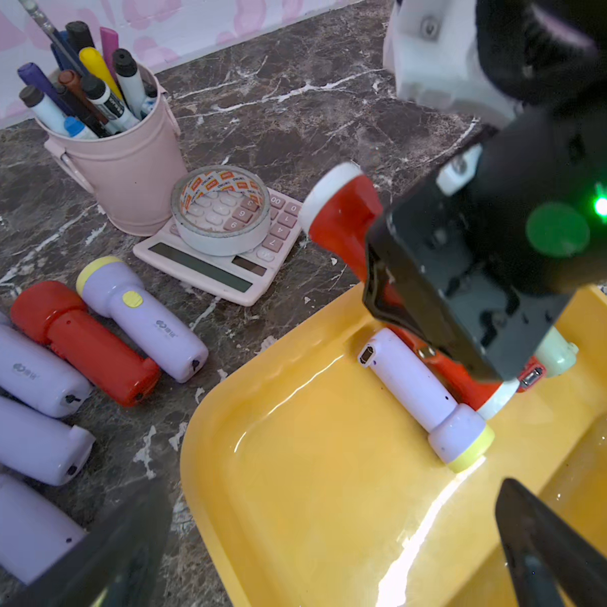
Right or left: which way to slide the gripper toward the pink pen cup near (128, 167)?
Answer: From what I can see, left.
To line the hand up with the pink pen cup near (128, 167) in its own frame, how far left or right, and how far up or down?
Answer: Go 0.168 m left and 0.054 m up.
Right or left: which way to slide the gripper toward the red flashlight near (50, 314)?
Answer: From what I can see, left.
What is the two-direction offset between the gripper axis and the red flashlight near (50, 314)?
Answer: Shift 0.226 m left and 0.044 m down.
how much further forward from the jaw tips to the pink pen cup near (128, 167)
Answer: Still 0.233 m.
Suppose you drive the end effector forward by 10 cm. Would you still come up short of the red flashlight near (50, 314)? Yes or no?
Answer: Yes
